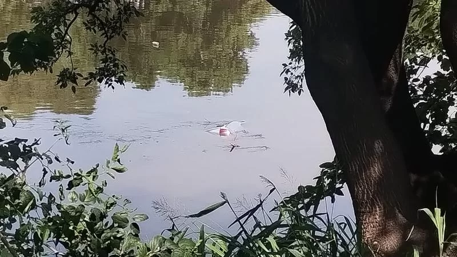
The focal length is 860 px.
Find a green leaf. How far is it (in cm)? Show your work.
Pixel: (208, 210)
Opposite edges: (185, 217), (226, 202)
Size in the image = √((226 - 185)² + (217 - 202)²) = 44 px
Physical size ≈ 19.6 cm
Distance from the camera = focal length · physical size / size in the image = 860 · 19.6 / 44 = 383.1 cm
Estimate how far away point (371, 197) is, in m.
4.28
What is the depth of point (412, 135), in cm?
473.2
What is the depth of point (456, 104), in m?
5.06
